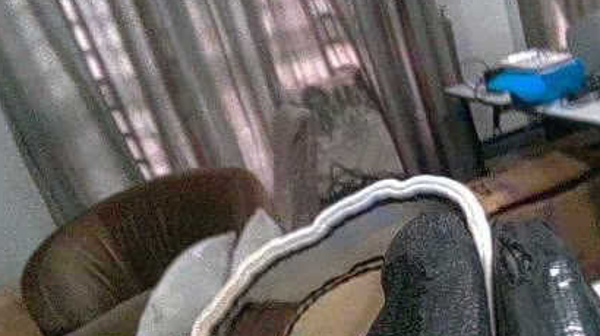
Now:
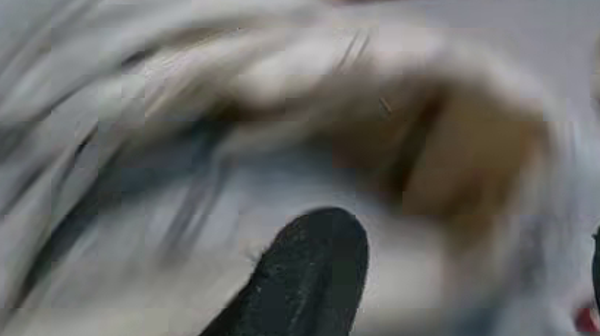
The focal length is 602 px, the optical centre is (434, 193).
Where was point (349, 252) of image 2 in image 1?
on the gripper
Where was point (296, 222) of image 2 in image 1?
on the gripper
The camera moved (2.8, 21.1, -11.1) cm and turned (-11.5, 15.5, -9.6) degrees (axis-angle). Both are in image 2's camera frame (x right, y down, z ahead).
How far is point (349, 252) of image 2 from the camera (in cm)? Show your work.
Match in image 1: it moves with the camera, so can't triangulate
Estimated depth ≈ 8.8 cm
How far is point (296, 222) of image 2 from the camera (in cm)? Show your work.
Match in image 1: it moves with the camera, so can't triangulate
Estimated depth ≈ 8.8 cm
